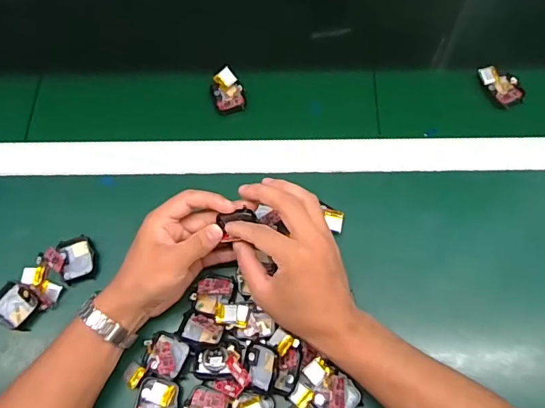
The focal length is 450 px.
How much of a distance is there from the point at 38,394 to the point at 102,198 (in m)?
0.211

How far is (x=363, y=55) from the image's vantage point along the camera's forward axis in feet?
4.302

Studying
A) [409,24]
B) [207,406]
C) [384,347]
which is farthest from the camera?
[409,24]

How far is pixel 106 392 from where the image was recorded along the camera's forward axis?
412 mm

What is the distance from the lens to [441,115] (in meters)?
0.526

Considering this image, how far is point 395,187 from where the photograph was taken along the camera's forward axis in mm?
483

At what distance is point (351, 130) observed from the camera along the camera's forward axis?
53.4 centimetres

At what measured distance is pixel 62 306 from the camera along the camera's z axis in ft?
1.489

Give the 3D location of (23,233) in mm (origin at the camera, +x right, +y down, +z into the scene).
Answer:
(-261, 32, 485)

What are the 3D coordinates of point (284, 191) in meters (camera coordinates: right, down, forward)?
(0.011, -0.011, 0.390)

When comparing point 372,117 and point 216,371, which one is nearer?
point 216,371

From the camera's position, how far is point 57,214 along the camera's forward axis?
1.623ft

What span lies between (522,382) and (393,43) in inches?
41.65

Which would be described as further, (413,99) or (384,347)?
(413,99)

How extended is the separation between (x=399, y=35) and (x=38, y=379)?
119.0 cm

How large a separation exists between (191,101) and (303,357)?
0.320 m

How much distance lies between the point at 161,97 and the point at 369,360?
0.378 metres

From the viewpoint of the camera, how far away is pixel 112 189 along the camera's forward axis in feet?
1.663

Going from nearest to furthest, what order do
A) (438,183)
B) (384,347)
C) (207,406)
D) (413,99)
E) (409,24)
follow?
1. (384,347)
2. (207,406)
3. (438,183)
4. (413,99)
5. (409,24)

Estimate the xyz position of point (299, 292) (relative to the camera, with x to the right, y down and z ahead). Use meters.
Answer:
(0.022, 0.071, 0.358)

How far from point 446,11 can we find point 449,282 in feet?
3.054

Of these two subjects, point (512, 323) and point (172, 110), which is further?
point (172, 110)

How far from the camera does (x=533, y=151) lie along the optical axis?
49.0cm
